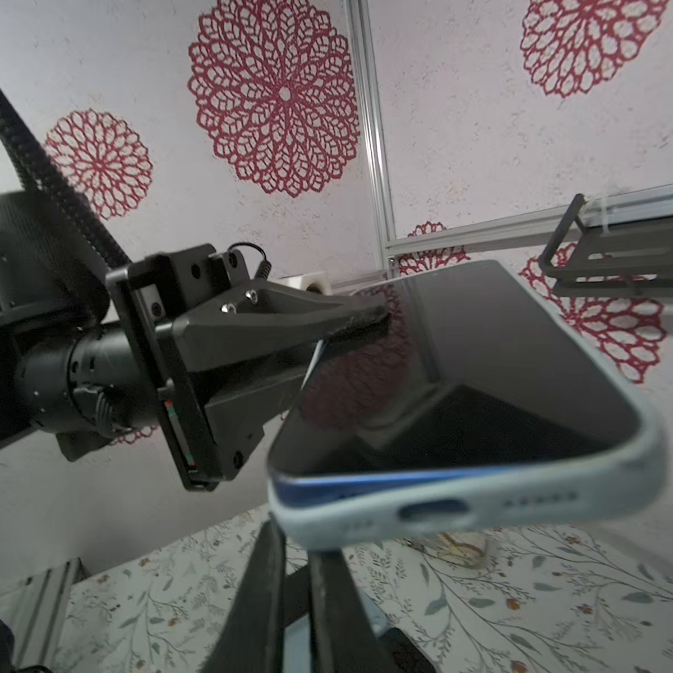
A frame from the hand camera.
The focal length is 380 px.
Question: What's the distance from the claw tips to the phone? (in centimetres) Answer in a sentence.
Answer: Measured from the fingertips, the phone is 5.3 cm away.

